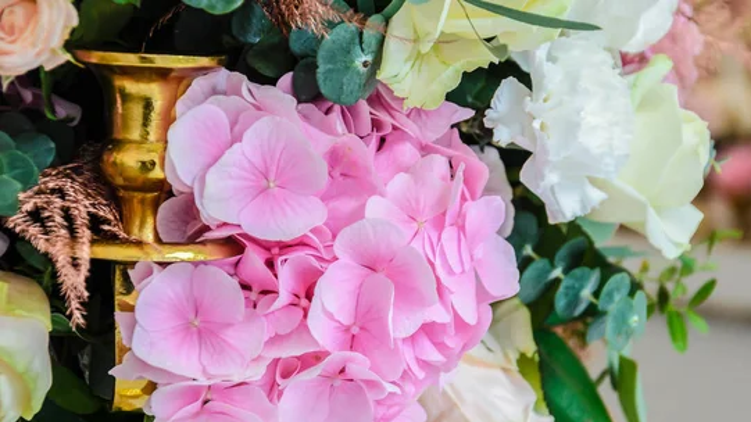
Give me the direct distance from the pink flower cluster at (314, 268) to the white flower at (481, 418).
roughly 12.1 centimeters
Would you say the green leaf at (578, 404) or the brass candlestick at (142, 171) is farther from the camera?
the green leaf
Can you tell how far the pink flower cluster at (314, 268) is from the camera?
roughly 48.9 centimeters
